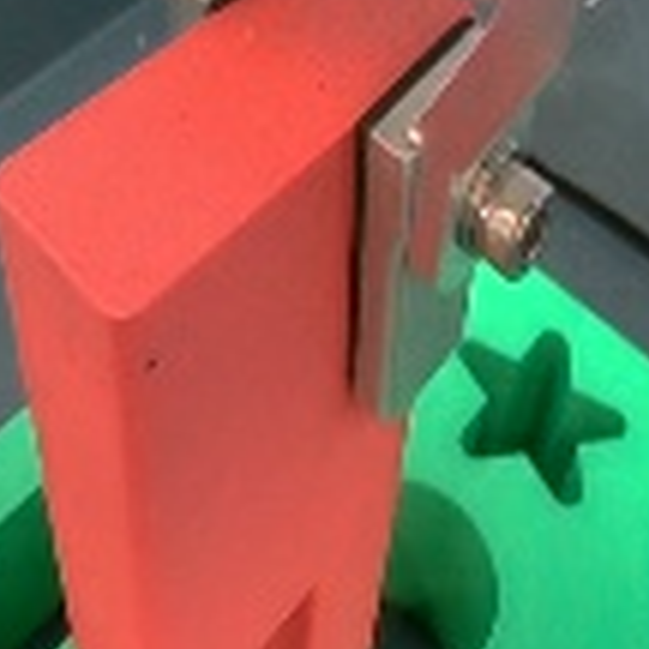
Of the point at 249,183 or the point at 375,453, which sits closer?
the point at 249,183

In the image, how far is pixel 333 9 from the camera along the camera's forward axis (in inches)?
5.01

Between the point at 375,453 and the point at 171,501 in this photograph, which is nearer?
the point at 171,501

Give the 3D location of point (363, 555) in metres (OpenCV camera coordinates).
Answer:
(0.007, 0.034, 0.179)

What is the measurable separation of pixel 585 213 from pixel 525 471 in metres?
0.177

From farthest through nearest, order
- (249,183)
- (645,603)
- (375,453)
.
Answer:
(645,603) > (375,453) > (249,183)

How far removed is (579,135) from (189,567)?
34.7cm

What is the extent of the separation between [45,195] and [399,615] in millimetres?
228

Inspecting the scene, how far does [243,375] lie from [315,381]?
17mm

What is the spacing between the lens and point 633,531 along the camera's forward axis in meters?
0.281

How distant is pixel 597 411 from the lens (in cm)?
31.0

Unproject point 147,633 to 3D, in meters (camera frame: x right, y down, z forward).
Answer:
(-0.025, 0.033, 0.130)

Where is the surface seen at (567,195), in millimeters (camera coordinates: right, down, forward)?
(111, -43, 445)

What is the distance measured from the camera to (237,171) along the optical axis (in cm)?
11.1

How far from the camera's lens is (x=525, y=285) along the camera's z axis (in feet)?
1.095

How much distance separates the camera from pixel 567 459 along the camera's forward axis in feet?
1.066

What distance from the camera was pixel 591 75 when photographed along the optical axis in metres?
0.435

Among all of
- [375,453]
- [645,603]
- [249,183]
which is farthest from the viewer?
[645,603]

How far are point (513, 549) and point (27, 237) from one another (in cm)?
19.7

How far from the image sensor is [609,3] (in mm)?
432

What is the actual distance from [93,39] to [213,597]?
37.1cm

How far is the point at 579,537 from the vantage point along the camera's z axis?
27.7 cm
